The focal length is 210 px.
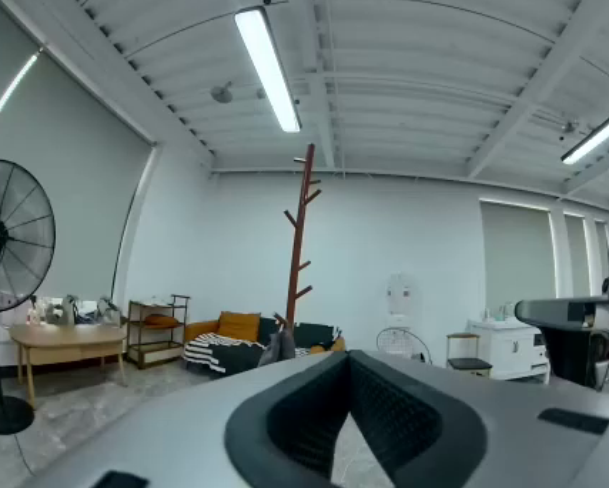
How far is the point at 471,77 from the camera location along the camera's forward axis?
1223 millimetres

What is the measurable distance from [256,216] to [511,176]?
3.790 metres

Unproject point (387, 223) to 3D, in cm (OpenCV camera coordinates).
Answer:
(105.0, -27.1, 260.6)

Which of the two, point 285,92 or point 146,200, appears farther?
point 146,200

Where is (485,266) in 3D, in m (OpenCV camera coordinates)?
(2.339, 0.289, 2.190)

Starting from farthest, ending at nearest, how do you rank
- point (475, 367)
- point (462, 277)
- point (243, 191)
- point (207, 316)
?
point (243, 191) → point (207, 316) → point (462, 277) → point (475, 367)

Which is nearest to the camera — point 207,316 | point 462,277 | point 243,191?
point 462,277

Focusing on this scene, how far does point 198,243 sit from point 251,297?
1.152 meters

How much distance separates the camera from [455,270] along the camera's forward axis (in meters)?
2.264

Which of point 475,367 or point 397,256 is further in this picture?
point 397,256

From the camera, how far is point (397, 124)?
6.697 feet

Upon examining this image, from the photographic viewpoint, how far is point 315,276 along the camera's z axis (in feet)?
8.694

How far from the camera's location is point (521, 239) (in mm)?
2144

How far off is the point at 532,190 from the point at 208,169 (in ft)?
16.321

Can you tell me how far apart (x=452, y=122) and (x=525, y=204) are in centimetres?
197.7

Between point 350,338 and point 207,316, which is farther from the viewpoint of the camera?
point 207,316

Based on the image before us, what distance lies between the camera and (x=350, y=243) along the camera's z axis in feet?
8.706

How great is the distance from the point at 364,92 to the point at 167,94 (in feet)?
7.002

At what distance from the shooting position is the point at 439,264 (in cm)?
232.7

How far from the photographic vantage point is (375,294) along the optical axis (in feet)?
7.956

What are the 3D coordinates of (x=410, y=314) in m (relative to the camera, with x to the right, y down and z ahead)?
(1.176, 0.813, 2.172)

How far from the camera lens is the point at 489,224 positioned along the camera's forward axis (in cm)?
230.1

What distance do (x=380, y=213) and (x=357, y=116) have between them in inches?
48.22
